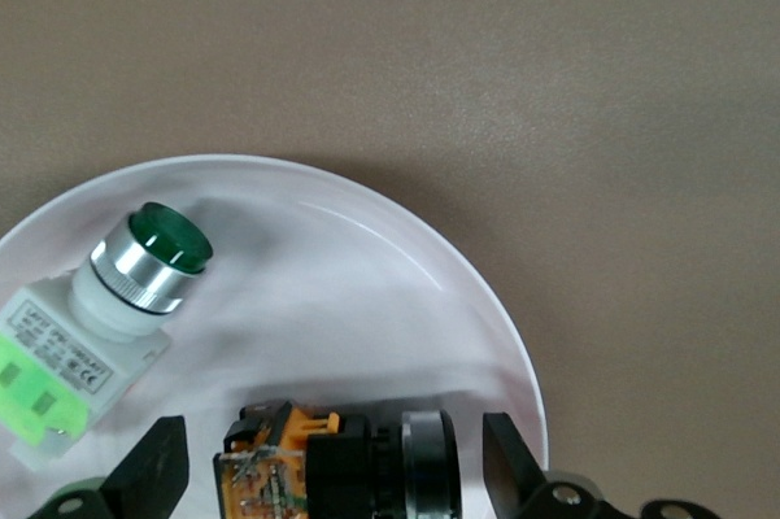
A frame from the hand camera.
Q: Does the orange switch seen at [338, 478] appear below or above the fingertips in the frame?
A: below
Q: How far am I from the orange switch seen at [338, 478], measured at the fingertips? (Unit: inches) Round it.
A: about 1 in
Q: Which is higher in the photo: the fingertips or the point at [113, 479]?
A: the fingertips
